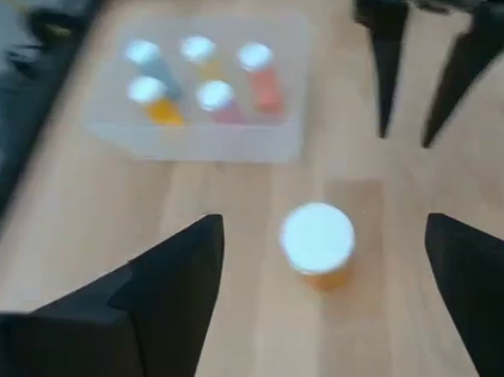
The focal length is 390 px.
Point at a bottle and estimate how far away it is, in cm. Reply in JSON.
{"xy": [256, 55], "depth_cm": 32.8}
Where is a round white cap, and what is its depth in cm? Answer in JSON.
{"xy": [317, 229], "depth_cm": 24.0}
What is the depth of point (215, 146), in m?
0.326
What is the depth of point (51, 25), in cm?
46.5
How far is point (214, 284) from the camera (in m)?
0.096
